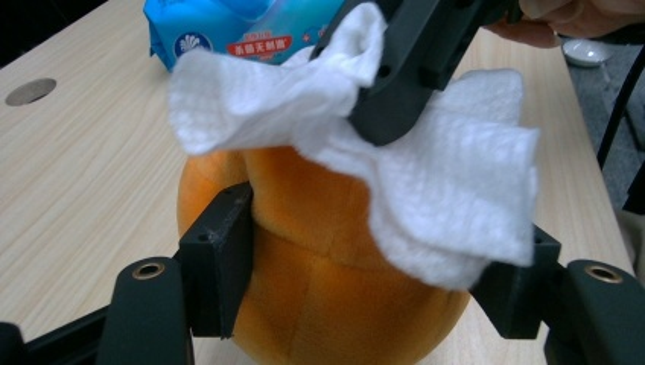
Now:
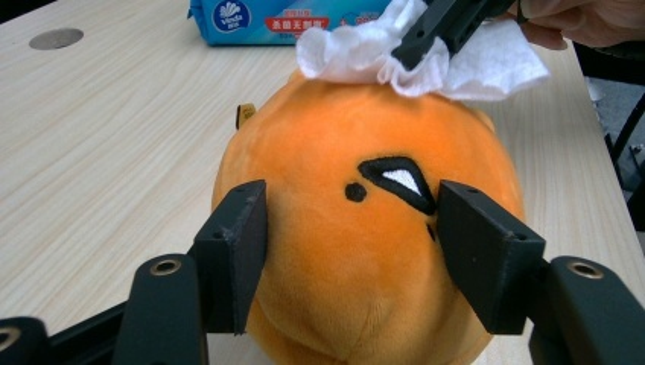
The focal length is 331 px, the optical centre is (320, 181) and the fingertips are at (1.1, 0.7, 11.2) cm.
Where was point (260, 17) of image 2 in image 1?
[222, 45]
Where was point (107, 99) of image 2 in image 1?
[80, 151]
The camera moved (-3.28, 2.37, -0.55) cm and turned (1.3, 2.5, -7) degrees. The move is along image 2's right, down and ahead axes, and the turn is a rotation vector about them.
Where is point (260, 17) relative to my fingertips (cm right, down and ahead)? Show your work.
In image 1: (222, 45)
Lens distortion: small
With the camera's turn undone = (222, 45) rotated by (-1.3, -2.5, 7) degrees = (224, 40)
Shift in x = 224 − 260 = -36 px
Pixels from centre = 224 − 320 = -96 px
Depth = (focal length × move right − pixels from centre × move ahead) / shift = (331 × (-3.28) − (-96) × (-0.55)) / (-36) = (-1085.68 − 52.8) / (-36) = -1138.48 / (-36) = 31.6 cm
Right of the camera ≈ -5.8 cm
Down from the camera ≈ -15.8 cm
From the fingertips = (right, down, depth) − fingertips = (-5.8, -15.8, 31.6) − (1.1, 0.7, 11.2) = (-6.9, -16.5, 20.4) cm
Between the fingers? no
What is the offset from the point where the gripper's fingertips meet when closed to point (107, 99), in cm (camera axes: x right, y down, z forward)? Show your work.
In image 1: (80, 151)
Lens distortion: small
With the camera's turn undone = (80, 151) rotated by (-1.3, -2.5, 7) degrees = (63, 127)
Shift in x = 63 − 107 = -44 px
Pixels from centre = 63 − 320 = -257 px
Depth = (focal length × move right − pixels from centre × move ahead) / shift = (331 × (-3.28) − (-257) × (-0.55)) / (-44) = (-1085.68 − 141.35) / (-44) = -1227.03 / (-44) = 27.9 cm
Right of the camera ≈ -18.2 cm
Down from the camera ≈ -7.1 cm
From the fingertips = (right, down, depth) − fingertips = (-18.2, -7.1, 27.9) − (1.1, 0.7, 11.2) = (-19.3, -7.8, 16.7) cm
Between the fingers? no
